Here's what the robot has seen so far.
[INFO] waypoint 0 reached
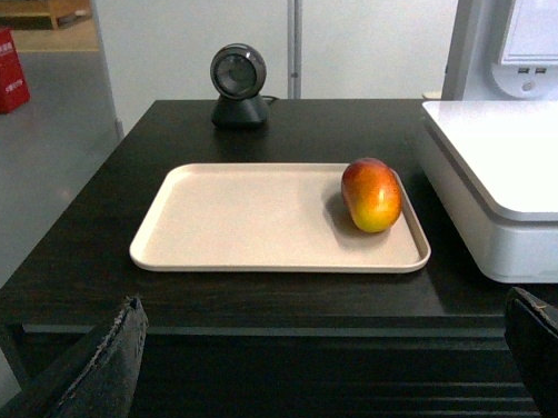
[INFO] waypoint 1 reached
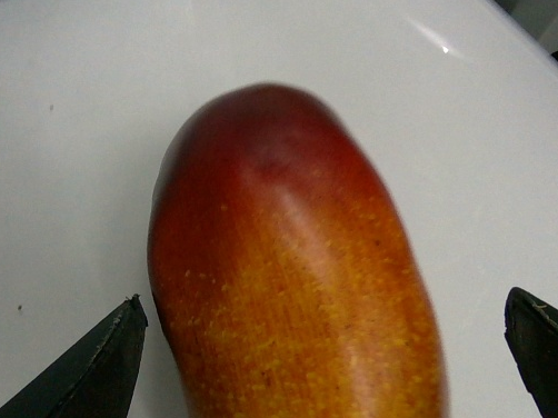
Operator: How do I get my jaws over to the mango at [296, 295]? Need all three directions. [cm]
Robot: 0.6 centimetres to the left; 1.6 centimetres up; 1.4 centimetres back
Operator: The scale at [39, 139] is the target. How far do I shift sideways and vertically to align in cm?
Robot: 9.9 centimetres to the left; 0.6 centimetres up
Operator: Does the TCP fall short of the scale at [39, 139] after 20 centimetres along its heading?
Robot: nope
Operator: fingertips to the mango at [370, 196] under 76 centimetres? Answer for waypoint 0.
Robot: yep
